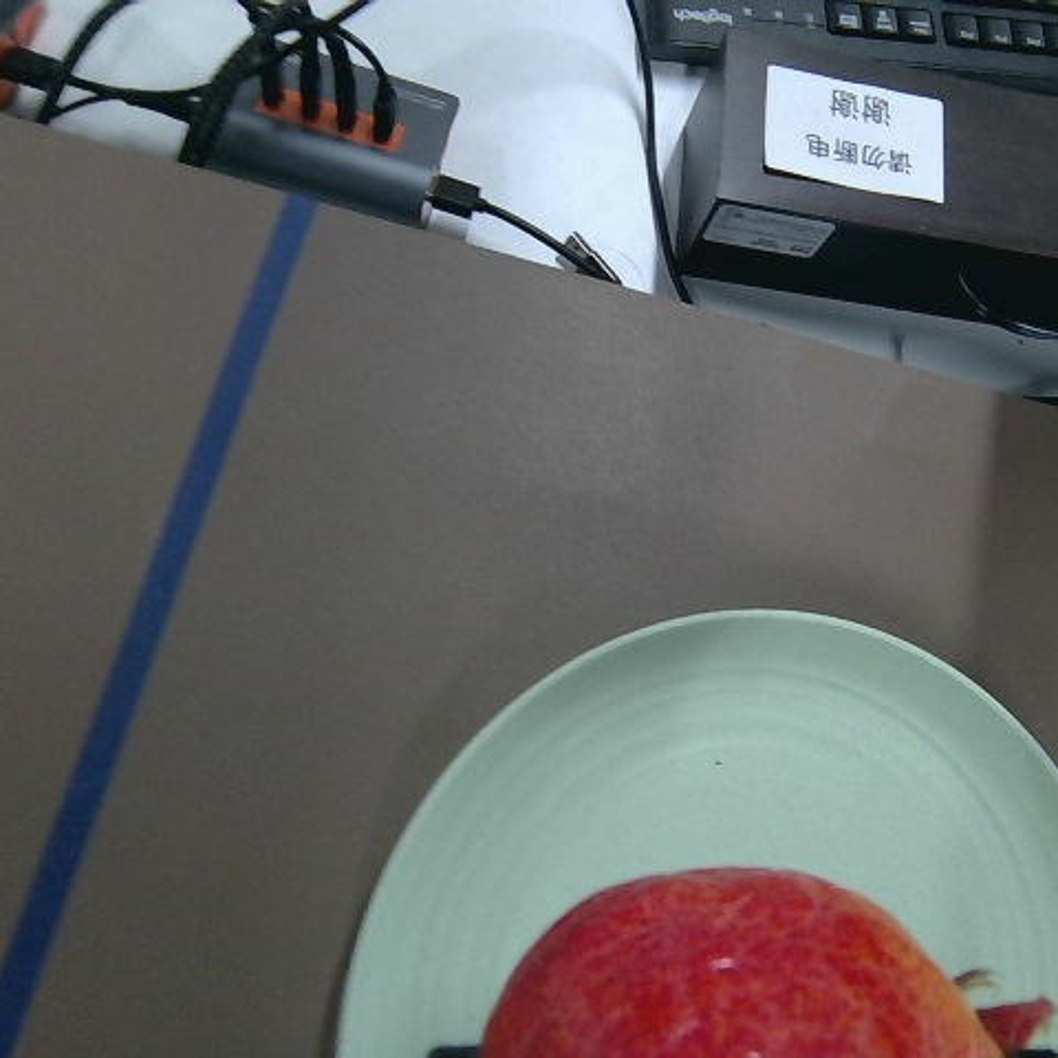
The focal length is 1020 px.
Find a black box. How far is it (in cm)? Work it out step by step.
Pixel: (895, 155)
Opposite edges: (929, 314), (967, 79)
Size in the image = √((967 − 929)² + (314 − 79)²) = 238 px
Physical size ≈ 10.3 cm
Depth = focal length × physical size ÷ size in the image = 1020 × 10.3 ÷ 238 = 44.1 cm
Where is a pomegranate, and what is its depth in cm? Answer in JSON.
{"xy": [741, 970], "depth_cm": 15.3}
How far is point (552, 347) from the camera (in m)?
0.339
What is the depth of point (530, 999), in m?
0.160
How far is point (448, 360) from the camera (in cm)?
33.0
